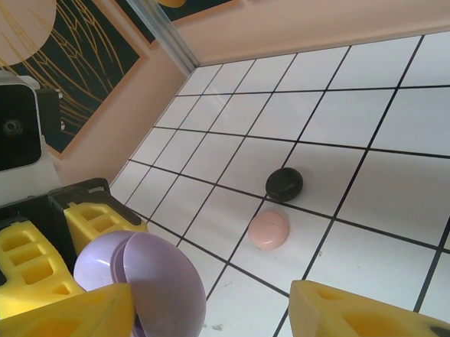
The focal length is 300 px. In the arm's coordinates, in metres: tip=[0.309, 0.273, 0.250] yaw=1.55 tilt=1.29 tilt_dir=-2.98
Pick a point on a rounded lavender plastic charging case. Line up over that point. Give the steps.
Rounded lavender plastic charging case: at (168, 293)
Spot straight below the gripper: below the image
Gap right in the image ≈ -0.010 m
Gap up in the image ≈ 0.001 m
Image right, in the arm's axes = (cos(yaw), sin(yaw)) = (cos(1.55), sin(1.55)) = (0.021, 1.000)
Image up, in the arm's axes = (-sin(yaw), cos(yaw)) = (-1.000, 0.021)
Move = gap right × image right + gap up × image up = -0.010 × (0.021, 1.000) + 0.001 × (-1.000, 0.021) = (-0.001, -0.010) m
Goal = tip + move = (0.309, 0.273) + (-0.001, -0.010) = (0.308, 0.263) m
Length of the move = √((-0.001)² + (-0.010)²) = 0.010 m
Lined up already (within 0.02 m)? 0.010 < 0.02, so yes
